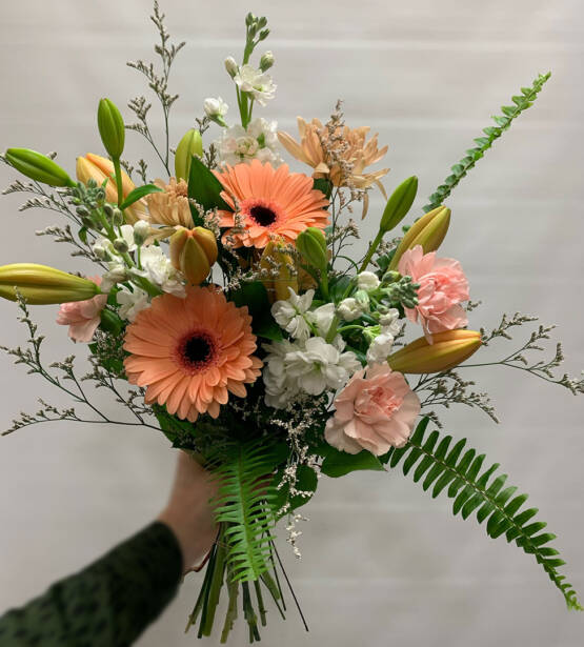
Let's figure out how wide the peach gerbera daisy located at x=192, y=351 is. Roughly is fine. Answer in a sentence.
Width-wise, the peach gerbera daisy located at x=192, y=351 comes in at 0.09 metres.
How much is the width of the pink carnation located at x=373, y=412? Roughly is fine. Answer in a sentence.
The pink carnation located at x=373, y=412 has a width of 0.07 metres.
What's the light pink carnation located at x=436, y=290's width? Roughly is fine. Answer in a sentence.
From the image, the width of the light pink carnation located at x=436, y=290 is estimated at 0.06 metres.
